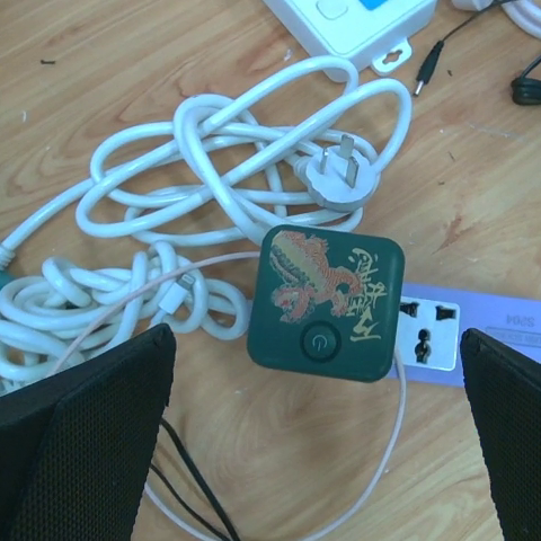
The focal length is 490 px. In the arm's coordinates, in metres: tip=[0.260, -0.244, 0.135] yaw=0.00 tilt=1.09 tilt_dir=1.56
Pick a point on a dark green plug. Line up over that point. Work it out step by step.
Dark green plug: pixel (324, 324)
Spot straight below the gripper: (315, 344)
Error right in the picture: about 0.003 m
Error up in the picture: about 0.008 m
Picture right, in the arm's axes = (cos(yaw), sin(yaw)) = (cos(0.00), sin(0.00)) = (1.000, 0.000)
Picture up, in the arm's axes = (-sin(yaw), cos(yaw)) = (0.000, 1.000)
Move = error right * picture right + error up * picture up = 0.003 * (1.000, 0.000) + 0.008 * (0.000, 1.000) = (0.003, 0.008) m
New position = tip + move = (0.260, -0.244) + (0.003, 0.008) = (0.263, -0.236) m
Length of the move = sqrt(0.003^2 + 0.008^2) = 0.009 m
Lined up to begin with (within 0.02 m)? 0.009 < 0.02, so yes
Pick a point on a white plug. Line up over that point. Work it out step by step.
White plug: pixel (337, 174)
Spot straight below the gripper: (315, 344)
Error right in the picture: about 0.009 m
Error up in the picture: about 0.087 m
Picture right, in the arm's axes = (cos(yaw), sin(yaw)) = (cos(0.00), sin(0.00)) = (1.000, 0.000)
Picture up, in the arm's axes = (-sin(yaw), cos(yaw)) = (0.000, 1.000)
Move = error right * picture right + error up * picture up = 0.009 * (1.000, 0.000) + 0.087 * (0.000, 1.000) = (0.009, 0.087) m
New position = tip + move = (0.260, -0.244) + (0.009, 0.087) = (0.269, -0.157) m
Length of the move = sqrt(0.009^2 + 0.087^2) = 0.087 m
Lined up to begin with (within 0.02 m)? 0.087 >= 0.02, so no
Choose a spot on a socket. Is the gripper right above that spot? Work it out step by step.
Socket: pixel (532, 326)
Spot straight below the gripper: (315, 344)
Error right in the picture: about 0.109 m
Error up in the picture: about 0.015 m
Picture right, in the arm's axes = (cos(yaw), sin(yaw)) = (cos(0.00), sin(0.00)) = (1.000, 0.000)
Picture up, in the arm's axes = (-sin(yaw), cos(yaw)) = (0.000, 1.000)
Move = error right * picture right + error up * picture up = 0.109 * (1.000, 0.000) + 0.015 * (0.000, 1.000) = (0.109, 0.015) m
New position = tip + move = (0.260, -0.244) + (0.109, 0.015) = (0.369, -0.229) m
Length of the move = sqrt(0.109^2 + 0.015^2) = 0.110 m
Lined up (within 0.02 m)? 0.110 >= 0.02, so no
